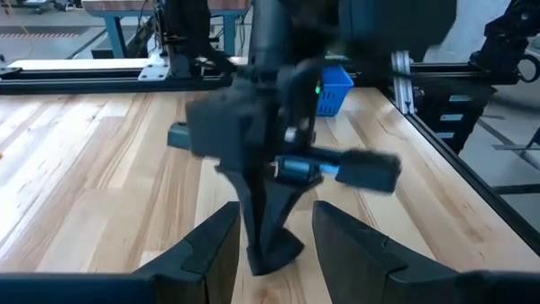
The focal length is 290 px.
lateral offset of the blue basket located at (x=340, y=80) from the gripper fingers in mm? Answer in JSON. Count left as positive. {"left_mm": -125}
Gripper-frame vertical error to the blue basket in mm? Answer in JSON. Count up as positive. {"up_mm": 24}
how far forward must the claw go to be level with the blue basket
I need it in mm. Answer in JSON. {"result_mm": 381}
